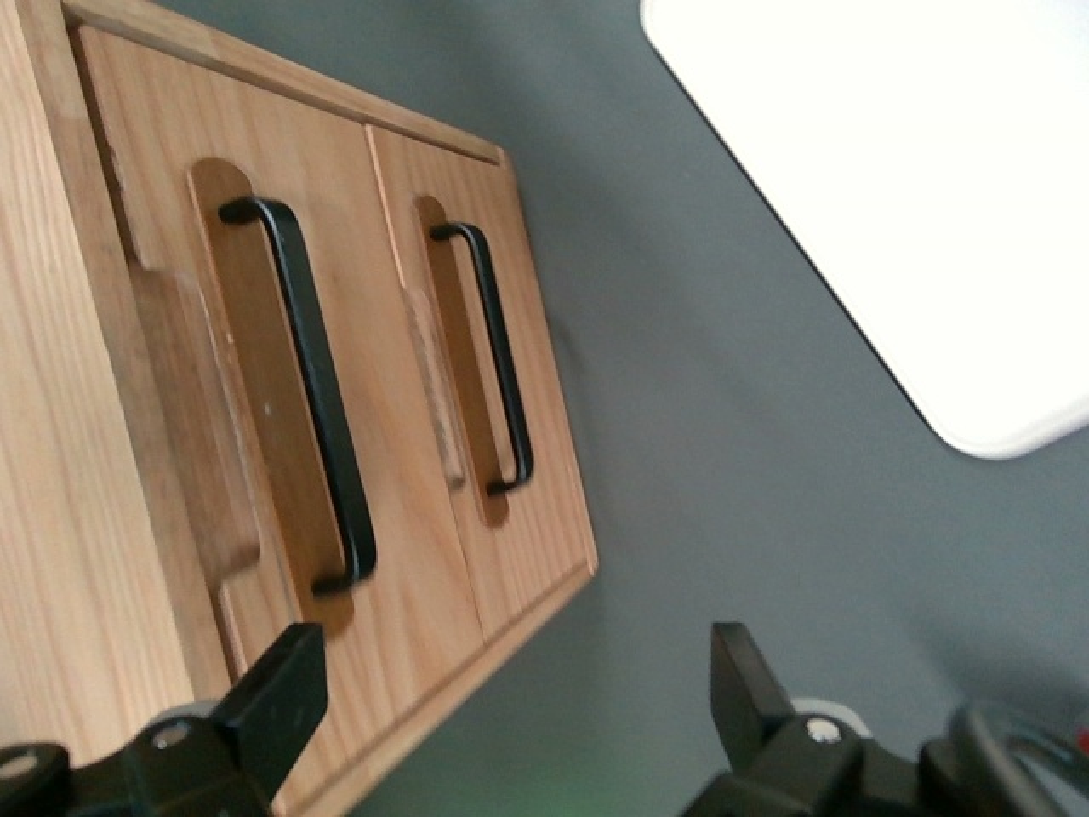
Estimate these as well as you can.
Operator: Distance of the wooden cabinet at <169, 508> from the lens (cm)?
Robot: 22.2 centimeters
